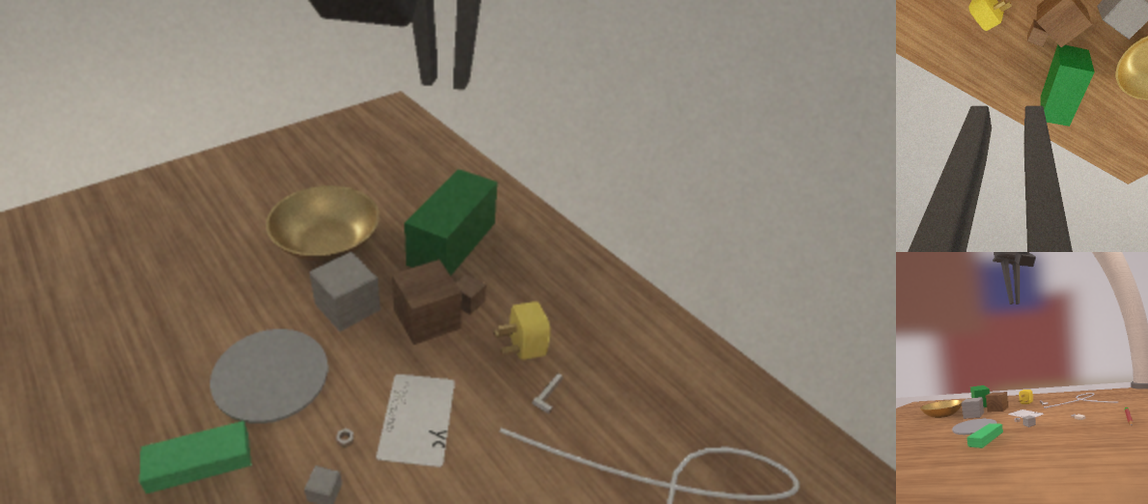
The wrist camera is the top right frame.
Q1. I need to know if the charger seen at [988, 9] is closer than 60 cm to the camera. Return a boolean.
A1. True

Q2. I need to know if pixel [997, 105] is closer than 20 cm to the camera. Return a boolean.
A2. False

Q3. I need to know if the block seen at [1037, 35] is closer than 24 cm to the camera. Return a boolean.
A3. False

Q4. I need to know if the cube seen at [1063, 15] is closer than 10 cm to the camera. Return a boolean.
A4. False

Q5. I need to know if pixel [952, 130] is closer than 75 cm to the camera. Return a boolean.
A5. False

